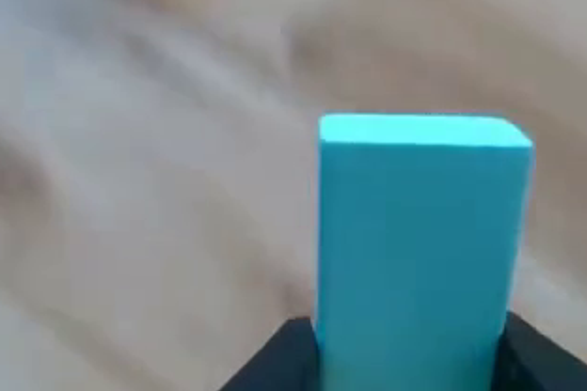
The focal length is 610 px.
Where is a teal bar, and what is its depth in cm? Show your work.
Location: (424, 172)
Edge pixels: (319, 294), (507, 298)
Size in pixels = √((507 − 319)² + (298 − 294)²) = 188 px
True size ≈ 2.8 cm
Distance from the camera = focal length × true size ÷ size in pixels = 610 × 2.8 ÷ 188 = 9.1 cm
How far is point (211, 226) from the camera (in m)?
0.18
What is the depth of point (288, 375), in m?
0.08
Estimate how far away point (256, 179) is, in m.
0.18
